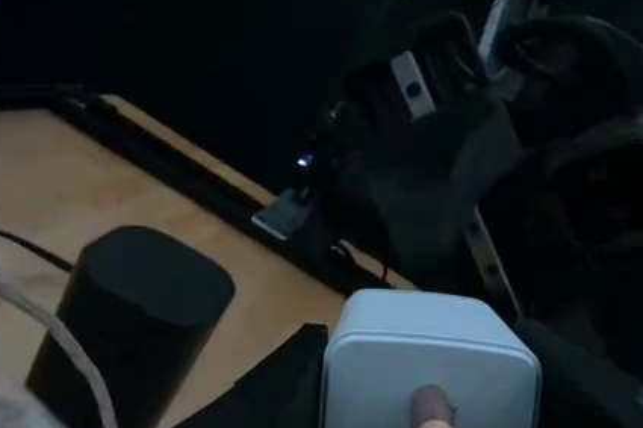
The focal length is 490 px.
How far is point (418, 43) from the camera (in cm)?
18.0
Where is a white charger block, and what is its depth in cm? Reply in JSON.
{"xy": [416, 341], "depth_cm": 8.4}
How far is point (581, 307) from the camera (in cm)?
21.4
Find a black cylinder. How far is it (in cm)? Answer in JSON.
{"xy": [147, 295], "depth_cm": 18.6}
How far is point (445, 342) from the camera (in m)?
0.084
